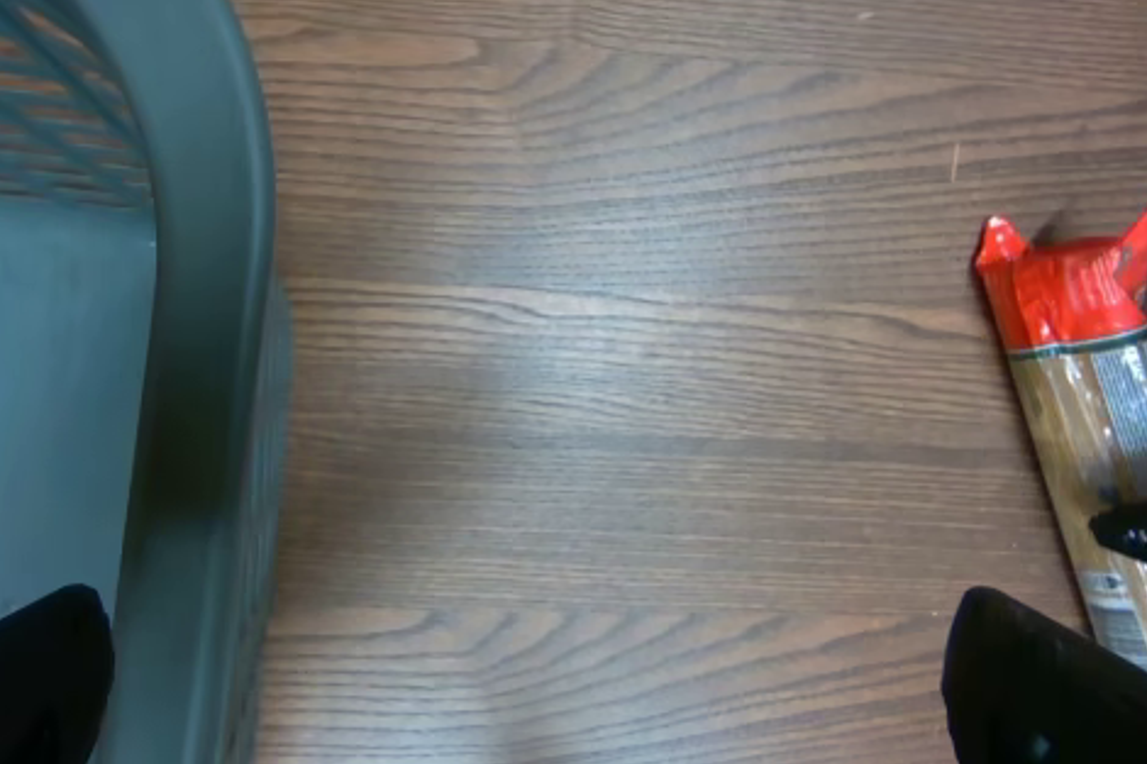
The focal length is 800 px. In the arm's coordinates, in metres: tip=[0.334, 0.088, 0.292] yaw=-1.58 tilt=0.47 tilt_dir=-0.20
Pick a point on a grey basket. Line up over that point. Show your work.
Grey basket: pixel (10, 311)
Spot straight below the gripper: (455, 419)
Offset right in the picture ≈ -0.203 m
Offset up in the picture ≈ 0.049 m
Picture right, in the arm's axes = (cos(yaw), sin(yaw)) = (cos(-1.58), sin(-1.58)) = (-0.009, -1.000)
Picture up, in the arm's axes = (-sin(yaw), cos(yaw)) = (1.000, -0.009)
Move = offset right × picture right + offset up × picture up = -0.203 × (-0.009, -1.000) + 0.049 × (1.000, -0.009) = (0.051, 0.203) m
Goal = tip + move = (0.334, 0.088) + (0.051, 0.203) = (0.385, 0.291) m
Distance to move = √(0.051² + 0.203²) = 0.209 m
Lined up already (within 0.02 m)? 0.209 ≥ 0.02, so no
